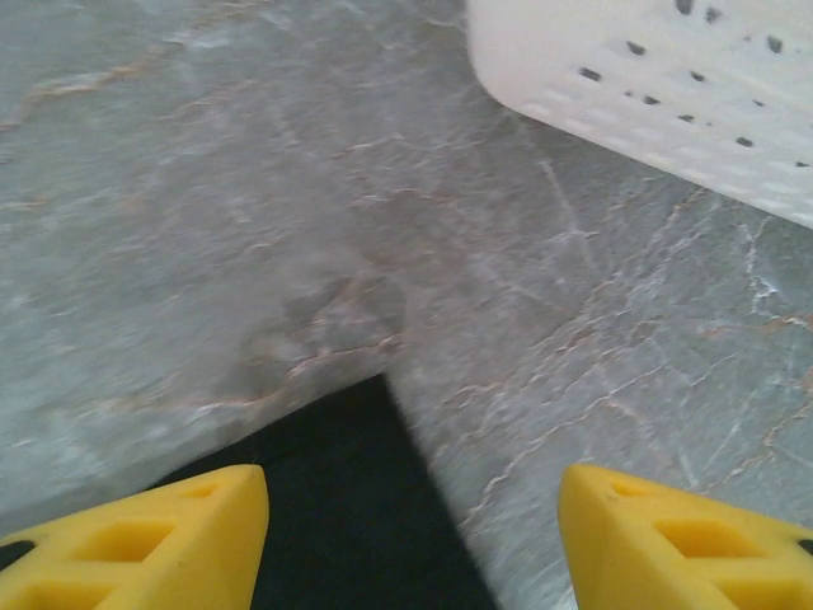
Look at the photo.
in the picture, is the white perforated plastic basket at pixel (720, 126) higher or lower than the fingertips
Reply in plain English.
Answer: In the picture, the white perforated plastic basket at pixel (720, 126) appears higher than the fingertips.
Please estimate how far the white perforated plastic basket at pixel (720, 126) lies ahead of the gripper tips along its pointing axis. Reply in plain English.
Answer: The white perforated plastic basket is 3.6 centimetres ahead.
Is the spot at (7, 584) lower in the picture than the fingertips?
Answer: Yes.
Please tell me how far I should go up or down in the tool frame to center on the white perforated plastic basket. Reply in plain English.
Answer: Roughly 6.1 centimetres up.
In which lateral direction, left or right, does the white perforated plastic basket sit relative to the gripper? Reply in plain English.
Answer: That's right.
